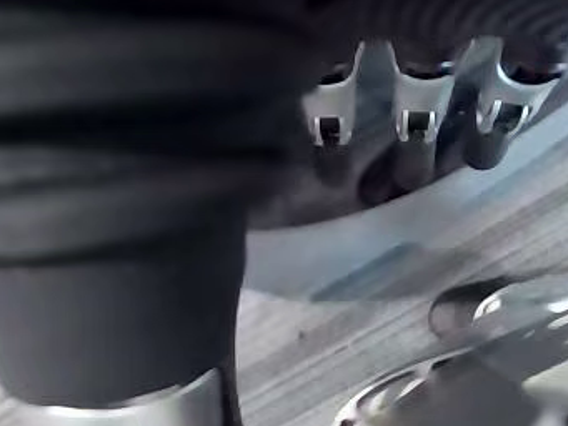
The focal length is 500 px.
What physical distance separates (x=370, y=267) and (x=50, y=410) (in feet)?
1.780

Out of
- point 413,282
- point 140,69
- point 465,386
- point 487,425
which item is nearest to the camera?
point 140,69

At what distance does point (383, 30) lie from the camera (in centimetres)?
6.8

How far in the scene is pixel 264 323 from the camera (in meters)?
0.620

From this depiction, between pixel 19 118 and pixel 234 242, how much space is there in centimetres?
2.3

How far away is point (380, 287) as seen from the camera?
580mm

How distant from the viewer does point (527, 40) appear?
82 mm

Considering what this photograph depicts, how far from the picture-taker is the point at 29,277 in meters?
0.053

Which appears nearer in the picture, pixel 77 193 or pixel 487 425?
pixel 77 193

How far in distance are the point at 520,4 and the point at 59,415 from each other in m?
0.081

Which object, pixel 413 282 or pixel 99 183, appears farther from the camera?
pixel 413 282

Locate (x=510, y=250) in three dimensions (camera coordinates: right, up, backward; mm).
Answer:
(251, -40, -538)

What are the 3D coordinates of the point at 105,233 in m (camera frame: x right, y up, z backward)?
(-0.017, -0.002, -0.050)

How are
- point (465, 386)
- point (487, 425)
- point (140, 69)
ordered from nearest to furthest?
point (140, 69) → point (487, 425) → point (465, 386)

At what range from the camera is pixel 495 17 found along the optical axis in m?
0.072

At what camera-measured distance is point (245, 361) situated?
61.7 centimetres

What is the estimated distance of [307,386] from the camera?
58.4 cm

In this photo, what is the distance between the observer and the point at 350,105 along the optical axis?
0.180 meters

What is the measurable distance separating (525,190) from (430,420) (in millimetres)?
495

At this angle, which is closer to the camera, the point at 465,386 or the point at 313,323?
the point at 465,386

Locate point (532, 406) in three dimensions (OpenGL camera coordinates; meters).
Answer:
(0.056, -0.043, -0.103)

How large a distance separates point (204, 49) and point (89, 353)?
0.036 m

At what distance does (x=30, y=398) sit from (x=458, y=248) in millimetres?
545
